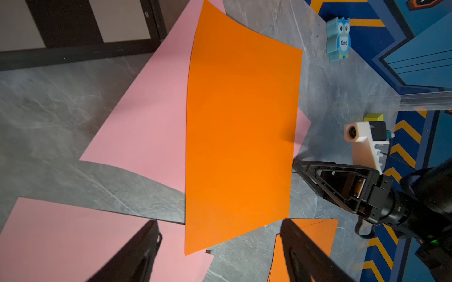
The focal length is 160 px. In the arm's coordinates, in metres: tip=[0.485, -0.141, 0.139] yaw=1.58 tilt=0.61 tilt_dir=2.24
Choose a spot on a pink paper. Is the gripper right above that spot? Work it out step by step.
Pink paper: at (60, 241)
Where the gripper would land: (175, 171)
Offset right in the picture ≈ -0.112 m
Offset up in the picture ≈ -0.051 m
Picture right, in the arm's axes = (cos(yaw), sin(yaw)) = (cos(1.58), sin(1.58)) = (-0.009, 1.000)
Picture up, in the arm's axes = (-sin(yaw), cos(yaw)) = (-1.000, -0.009)
Move = offset right · picture right + offset up · picture up = -0.112 · (-0.009, 1.000) + (-0.051) · (-1.000, -0.009) = (0.052, -0.112) m
Goal = tip + move = (0.485, -0.141) + (0.052, -0.112) = (0.537, -0.253) m
Length of the move = √(0.052² + (-0.112)²) = 0.123 m
Lined up (within 0.02 m)? 0.123 ≥ 0.02, so no
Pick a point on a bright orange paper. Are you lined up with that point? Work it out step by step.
Bright orange paper: at (244, 74)
Where the gripper would land: (175, 171)
Offset right in the picture ≈ 0.102 m
Offset up in the picture ≈ 0.122 m
Picture right, in the arm's axes = (cos(yaw), sin(yaw)) = (cos(1.58), sin(1.58)) = (-0.009, 1.000)
Picture up, in the arm's axes = (-sin(yaw), cos(yaw)) = (-1.000, -0.009)
Move = offset right · picture right + offset up · picture up = 0.102 · (-0.009, 1.000) + 0.122 · (-1.000, -0.009) = (-0.123, 0.101) m
Goal = tip + move = (0.485, -0.141) + (-0.123, 0.101) = (0.362, -0.040) m
Length of the move = √((-0.123)² + 0.101²) = 0.159 m
Lined up (within 0.02 m)? 0.159 ≥ 0.02, so no
